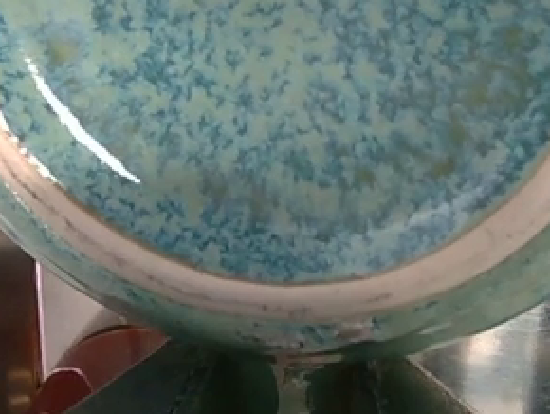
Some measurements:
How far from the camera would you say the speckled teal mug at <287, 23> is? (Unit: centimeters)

Close to 8.8 cm.

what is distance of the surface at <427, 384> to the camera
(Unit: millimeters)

95 mm from the camera.

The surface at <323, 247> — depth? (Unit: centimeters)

The surface at <323, 247> sits about 9.5 cm away.

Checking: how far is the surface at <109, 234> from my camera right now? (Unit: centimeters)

The camera is 9.8 cm from the surface at <109, 234>.

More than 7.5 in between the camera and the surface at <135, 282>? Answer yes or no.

no

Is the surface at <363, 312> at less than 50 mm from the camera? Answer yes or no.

no

